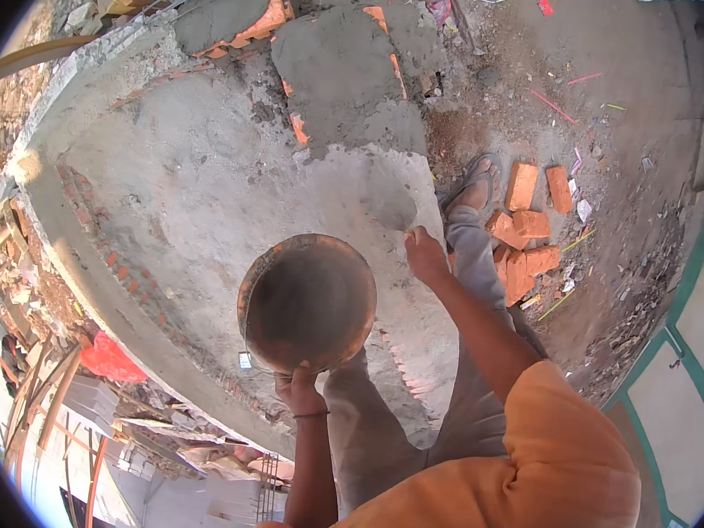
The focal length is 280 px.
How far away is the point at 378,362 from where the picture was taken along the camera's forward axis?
136.2 cm

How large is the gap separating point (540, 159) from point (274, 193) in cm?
88.3

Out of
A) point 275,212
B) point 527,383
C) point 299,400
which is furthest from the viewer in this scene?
point 275,212

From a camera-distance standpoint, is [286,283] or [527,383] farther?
[286,283]

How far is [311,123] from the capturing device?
1.700ft

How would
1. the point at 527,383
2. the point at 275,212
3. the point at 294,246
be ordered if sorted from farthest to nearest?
the point at 275,212, the point at 294,246, the point at 527,383

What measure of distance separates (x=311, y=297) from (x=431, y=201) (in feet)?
1.159

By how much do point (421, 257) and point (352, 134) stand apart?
0.295 meters

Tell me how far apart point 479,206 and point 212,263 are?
0.979 meters

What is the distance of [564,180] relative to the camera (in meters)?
0.690

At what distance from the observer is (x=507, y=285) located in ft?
2.720

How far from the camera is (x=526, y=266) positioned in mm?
801

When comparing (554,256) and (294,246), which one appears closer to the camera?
(294,246)

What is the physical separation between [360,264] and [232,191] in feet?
1.919

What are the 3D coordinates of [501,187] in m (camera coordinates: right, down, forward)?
(0.457, -0.236, 0.731)

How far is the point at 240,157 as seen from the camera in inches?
30.66

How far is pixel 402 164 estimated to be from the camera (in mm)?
570

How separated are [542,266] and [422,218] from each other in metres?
0.547

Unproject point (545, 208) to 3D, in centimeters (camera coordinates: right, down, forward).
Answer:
(67.4, -19.0, 77.1)

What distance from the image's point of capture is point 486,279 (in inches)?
22.85

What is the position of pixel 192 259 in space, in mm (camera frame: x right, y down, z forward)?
(-643, -13, 976)

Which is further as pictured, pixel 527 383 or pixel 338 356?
pixel 338 356

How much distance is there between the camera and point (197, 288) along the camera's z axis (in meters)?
1.064
